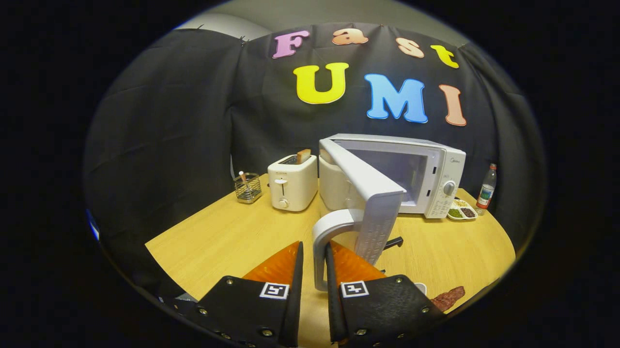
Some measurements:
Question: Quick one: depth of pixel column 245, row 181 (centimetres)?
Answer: 50.4cm

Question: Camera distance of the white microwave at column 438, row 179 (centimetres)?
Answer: 32.4cm

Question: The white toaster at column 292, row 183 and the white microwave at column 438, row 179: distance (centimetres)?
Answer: 41.0cm

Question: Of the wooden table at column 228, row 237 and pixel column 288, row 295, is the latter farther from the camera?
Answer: No

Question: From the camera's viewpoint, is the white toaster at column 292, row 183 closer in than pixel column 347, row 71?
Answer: Yes

